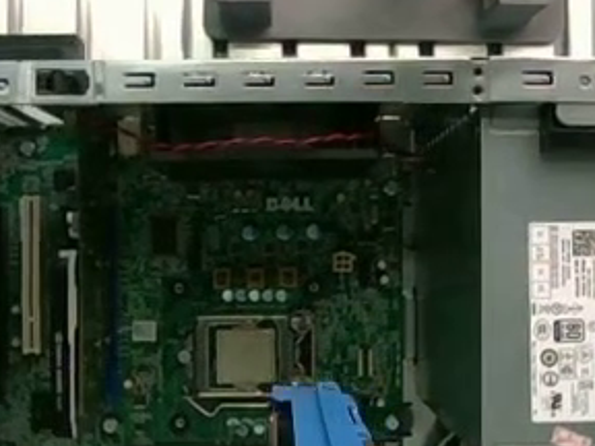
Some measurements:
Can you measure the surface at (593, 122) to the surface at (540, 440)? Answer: 12.4 cm.
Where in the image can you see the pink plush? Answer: Not visible.
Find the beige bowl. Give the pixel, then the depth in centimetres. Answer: Beige bowl not visible.
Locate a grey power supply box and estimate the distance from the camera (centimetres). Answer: (562, 283), 31.9 cm
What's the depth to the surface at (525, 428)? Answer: 31.7 cm.
